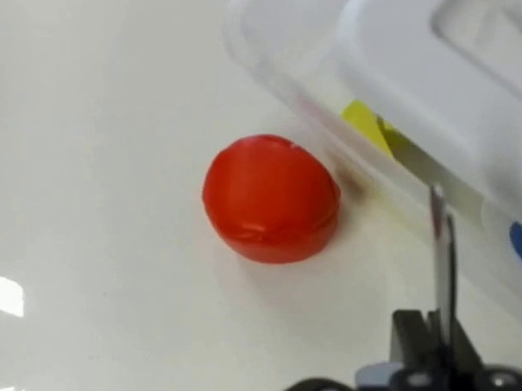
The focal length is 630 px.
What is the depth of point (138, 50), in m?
0.321
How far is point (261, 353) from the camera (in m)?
0.292
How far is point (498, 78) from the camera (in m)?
0.171
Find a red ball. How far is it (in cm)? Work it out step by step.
Location: (269, 196)
Edges: (221, 150), (321, 250)
Size in the image = √((321 − 221)² + (250 − 150)²) = 141 px
Actual size ≈ 6.1 cm
Depth = focal length × actual size ÷ size in the image = 630 × 6.1 ÷ 141 = 27.3 cm
